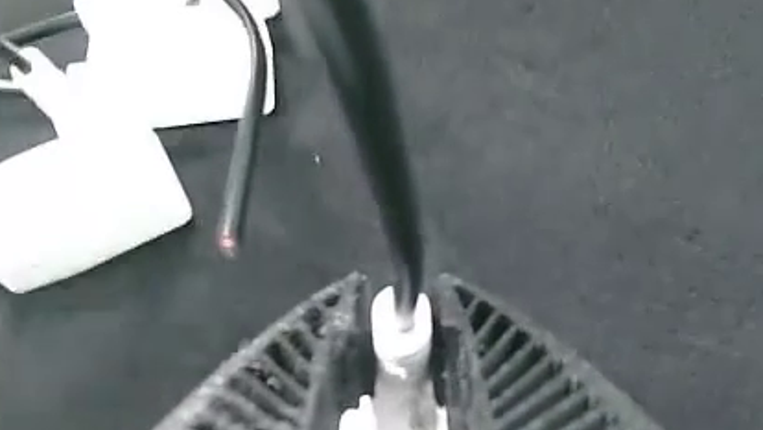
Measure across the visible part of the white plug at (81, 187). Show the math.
Physical size ≈ 4.8 cm
Edges: (39, 286), (115, 110)
Apparent size = √((115 - 39)² + (286 - 110)²) = 192 px
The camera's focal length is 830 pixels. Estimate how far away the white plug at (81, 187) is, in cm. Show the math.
Depth = focal length · physical size / apparent size = 830 · 4.8 / 192 = 20.8 cm
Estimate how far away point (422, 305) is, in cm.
12.6
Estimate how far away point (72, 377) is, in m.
0.201
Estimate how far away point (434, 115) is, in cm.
24.1
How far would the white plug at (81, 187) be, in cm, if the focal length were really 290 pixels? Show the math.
Depth = focal length · physical size / apparent size = 290 · 4.8 / 192 = 7.2 cm
